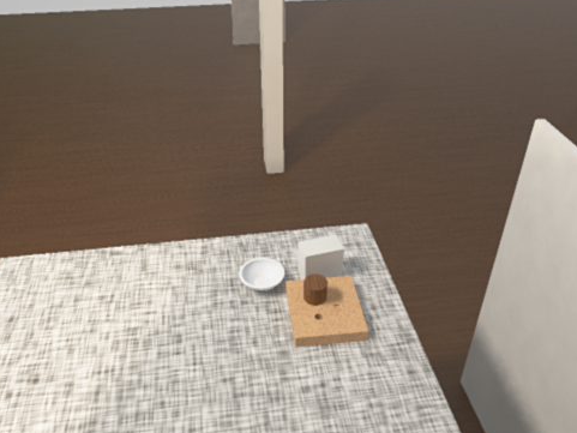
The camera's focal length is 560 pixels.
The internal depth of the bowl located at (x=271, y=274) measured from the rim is 0.026 meters.
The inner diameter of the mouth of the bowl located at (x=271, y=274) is 0.081 meters.
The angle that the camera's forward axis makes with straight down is 54°.
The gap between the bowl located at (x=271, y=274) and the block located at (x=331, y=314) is 0.008 meters.
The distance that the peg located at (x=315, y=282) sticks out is 0.039 meters.
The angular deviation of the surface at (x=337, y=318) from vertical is 89°.
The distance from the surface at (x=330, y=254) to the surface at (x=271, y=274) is 0.128 meters.
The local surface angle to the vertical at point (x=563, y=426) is 0°.
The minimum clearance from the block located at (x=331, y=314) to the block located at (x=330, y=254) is 0.014 meters.
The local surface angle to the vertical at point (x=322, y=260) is 0°.
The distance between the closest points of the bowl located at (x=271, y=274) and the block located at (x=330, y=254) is 0.037 meters.
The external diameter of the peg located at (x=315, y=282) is 0.045 meters.
